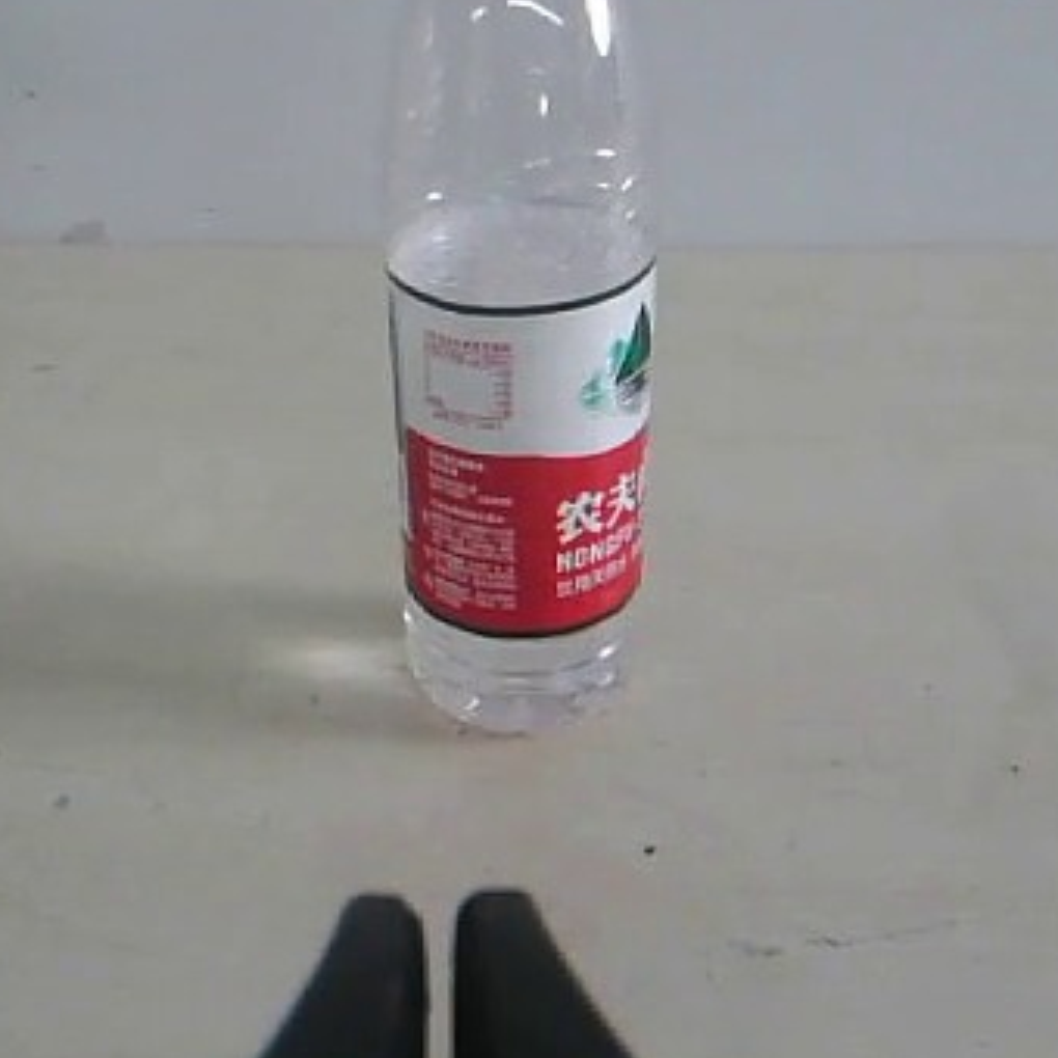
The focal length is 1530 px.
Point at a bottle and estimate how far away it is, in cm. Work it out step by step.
Location: (524, 247)
Endpoints: (390, 320), (655, 320)
Size in the image = 655 - 390 = 265 px
Actual size ≈ 6.2 cm
Depth = focal length · actual size / size in the image = 1530 · 6.2 / 265 = 35.8 cm
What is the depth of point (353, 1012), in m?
0.095
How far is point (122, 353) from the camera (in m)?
0.610
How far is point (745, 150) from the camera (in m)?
0.651
